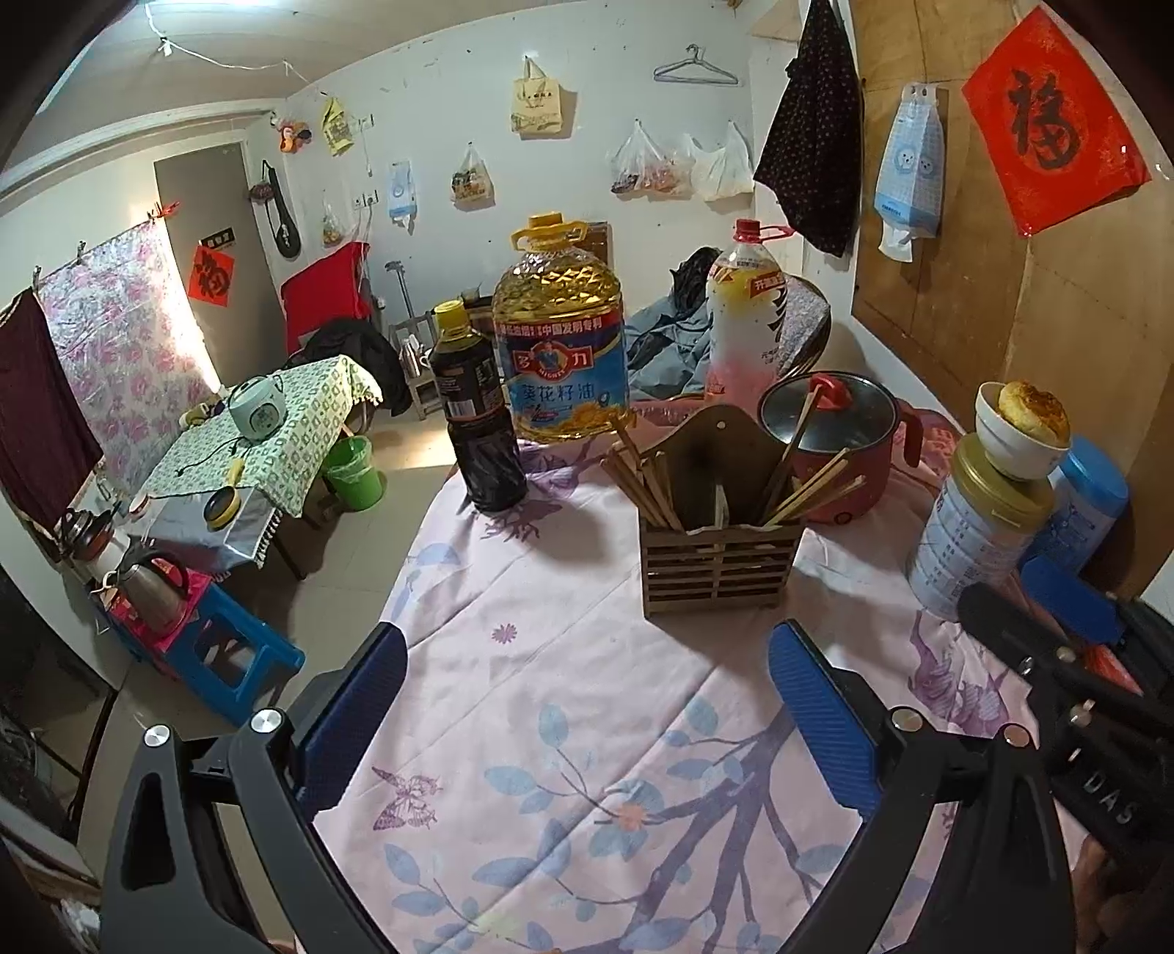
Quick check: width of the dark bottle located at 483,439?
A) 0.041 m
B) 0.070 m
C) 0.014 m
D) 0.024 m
B
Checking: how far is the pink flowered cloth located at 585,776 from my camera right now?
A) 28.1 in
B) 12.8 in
B
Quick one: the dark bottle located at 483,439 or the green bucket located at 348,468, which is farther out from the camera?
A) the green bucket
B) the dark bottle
A
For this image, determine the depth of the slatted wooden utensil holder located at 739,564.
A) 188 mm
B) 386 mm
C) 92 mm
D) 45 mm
B
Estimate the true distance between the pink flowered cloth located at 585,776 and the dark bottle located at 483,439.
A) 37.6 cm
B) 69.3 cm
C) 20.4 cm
A
